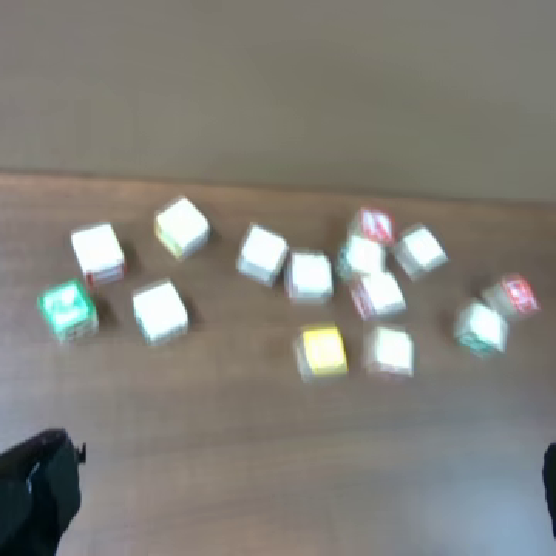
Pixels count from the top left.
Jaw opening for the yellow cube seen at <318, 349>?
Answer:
36 millimeters.
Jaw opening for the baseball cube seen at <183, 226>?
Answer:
37 millimeters.
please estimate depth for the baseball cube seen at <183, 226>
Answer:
394 millimeters.
